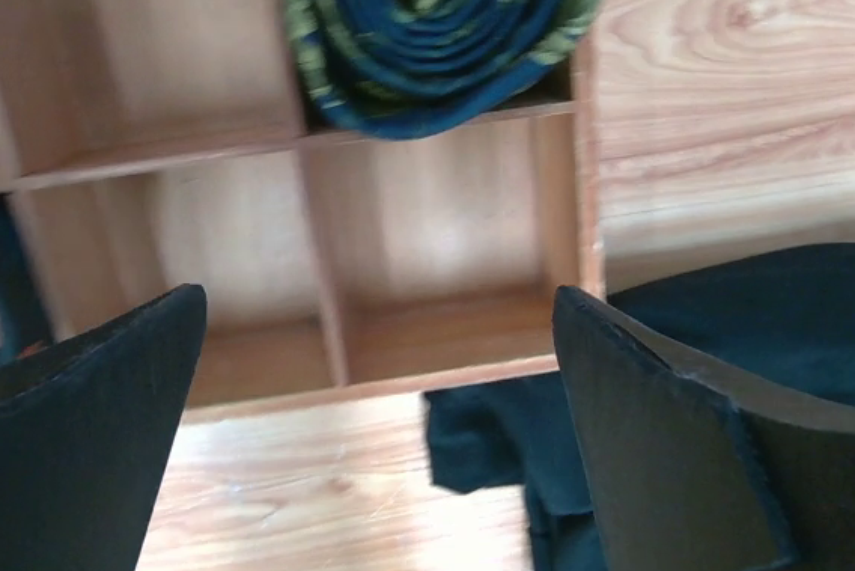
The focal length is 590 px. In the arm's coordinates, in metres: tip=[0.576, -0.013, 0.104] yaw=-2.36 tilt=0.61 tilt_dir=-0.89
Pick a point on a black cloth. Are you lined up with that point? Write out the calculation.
Black cloth: pixel (795, 317)
Spot straight below the gripper: (371, 220)
Offset right in the picture ≈ 0.149 m
Offset up in the picture ≈ -0.028 m
Picture right, in the arm's axes = (cos(yaw), sin(yaw)) = (cos(-2.36), sin(-2.36)) = (-0.710, -0.704)
Picture up, in the arm's axes = (-sin(yaw), cos(yaw)) = (0.704, -0.710)
Move = offset right × picture right + offset up × picture up = 0.149 × (-0.710, -0.704) + (-0.028) × (0.704, -0.710) = (-0.126, -0.085) m
Goal = tip + move = (0.576, -0.013) + (-0.126, -0.085) = (0.450, -0.098) m
Distance to move = √((-0.126)² + (-0.085)²) = 0.152 m
Lined up (within 0.02 m)? 0.152 ≥ 0.02, so no
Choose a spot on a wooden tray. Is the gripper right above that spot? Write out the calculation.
Wooden tray: pixel (110, 79)
Spot straight below the gripper: (371, 220)
Offset right in the picture ≈ -0.091 m
Offset up in the picture ≈ 0.053 m
Picture right, in the arm's axes = (cos(yaw), sin(yaw)) = (cos(-2.36), sin(-2.36)) = (-0.710, -0.704)
Picture up, in the arm's axes = (-sin(yaw), cos(yaw)) = (0.704, -0.710)
Move = offset right × picture right + offset up × picture up = -0.091 × (-0.710, -0.704) + 0.053 × (0.704, -0.710) = (0.102, 0.026) m
Goal = tip + move = (0.576, -0.013) + (0.102, 0.026) = (0.678, 0.013) m
Distance to move = √(0.102² + 0.026²) = 0.105 m
Lined up (within 0.02 m)? 0.105 ≥ 0.02, so no
